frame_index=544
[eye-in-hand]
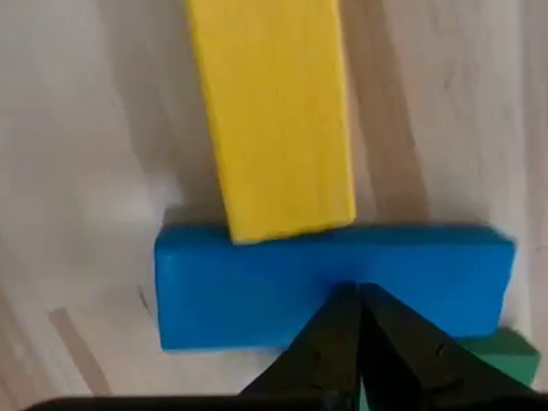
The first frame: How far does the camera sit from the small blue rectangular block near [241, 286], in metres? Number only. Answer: 0.114
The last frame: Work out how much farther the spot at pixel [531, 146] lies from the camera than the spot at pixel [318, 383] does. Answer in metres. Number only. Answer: 0.062
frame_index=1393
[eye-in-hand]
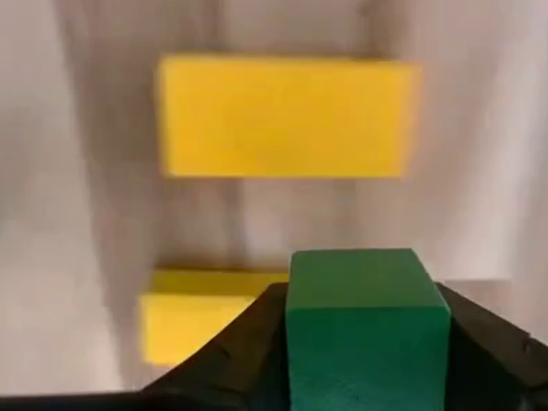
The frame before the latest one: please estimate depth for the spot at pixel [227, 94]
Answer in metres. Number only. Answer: 0.098
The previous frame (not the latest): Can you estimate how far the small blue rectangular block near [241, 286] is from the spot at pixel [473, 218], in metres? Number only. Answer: 0.070
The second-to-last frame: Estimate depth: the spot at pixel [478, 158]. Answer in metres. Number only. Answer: 0.121
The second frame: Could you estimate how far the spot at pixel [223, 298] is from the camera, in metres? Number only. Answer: 0.139
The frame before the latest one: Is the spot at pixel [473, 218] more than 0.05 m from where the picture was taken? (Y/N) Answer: Y
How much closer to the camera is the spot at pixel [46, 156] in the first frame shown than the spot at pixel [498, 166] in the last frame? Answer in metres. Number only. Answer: 0.028
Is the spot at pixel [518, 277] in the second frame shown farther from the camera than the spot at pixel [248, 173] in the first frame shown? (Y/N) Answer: Y
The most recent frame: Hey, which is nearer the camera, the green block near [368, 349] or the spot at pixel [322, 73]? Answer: green block near [368, 349]
